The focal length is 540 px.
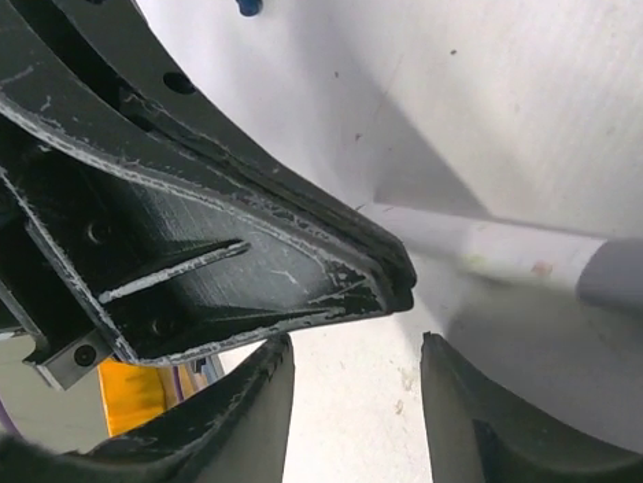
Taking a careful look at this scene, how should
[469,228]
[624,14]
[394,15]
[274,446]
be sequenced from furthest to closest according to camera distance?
[394,15]
[469,228]
[274,446]
[624,14]

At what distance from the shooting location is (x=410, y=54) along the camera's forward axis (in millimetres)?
149

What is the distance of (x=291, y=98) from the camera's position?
227 mm

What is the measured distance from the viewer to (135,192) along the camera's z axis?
134mm

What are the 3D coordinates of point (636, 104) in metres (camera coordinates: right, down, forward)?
(0.055, -0.024, 0.090)

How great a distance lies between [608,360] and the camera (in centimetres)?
9.9

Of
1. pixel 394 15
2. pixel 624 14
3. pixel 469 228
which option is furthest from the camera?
pixel 394 15

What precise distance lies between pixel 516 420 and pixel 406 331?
84mm

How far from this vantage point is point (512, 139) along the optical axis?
0.117m

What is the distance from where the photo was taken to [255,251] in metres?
0.120

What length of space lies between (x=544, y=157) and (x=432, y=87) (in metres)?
0.043

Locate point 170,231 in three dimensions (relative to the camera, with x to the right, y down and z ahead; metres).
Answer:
(-0.036, -0.002, 0.133)

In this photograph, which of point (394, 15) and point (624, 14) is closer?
point (624, 14)

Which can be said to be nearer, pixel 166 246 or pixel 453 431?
pixel 453 431

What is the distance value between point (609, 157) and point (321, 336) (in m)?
0.153

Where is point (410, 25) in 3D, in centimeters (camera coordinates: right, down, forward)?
(2.4, -5.9, 14.8)

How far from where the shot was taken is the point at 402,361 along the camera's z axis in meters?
0.170

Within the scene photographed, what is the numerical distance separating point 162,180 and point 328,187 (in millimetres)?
94

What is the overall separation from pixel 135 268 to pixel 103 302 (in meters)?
0.012

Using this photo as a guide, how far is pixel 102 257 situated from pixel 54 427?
2.940m

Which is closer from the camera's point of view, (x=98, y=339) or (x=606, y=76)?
(x=606, y=76)

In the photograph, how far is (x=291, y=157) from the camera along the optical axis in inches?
9.23

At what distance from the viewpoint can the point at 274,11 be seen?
0.233 meters
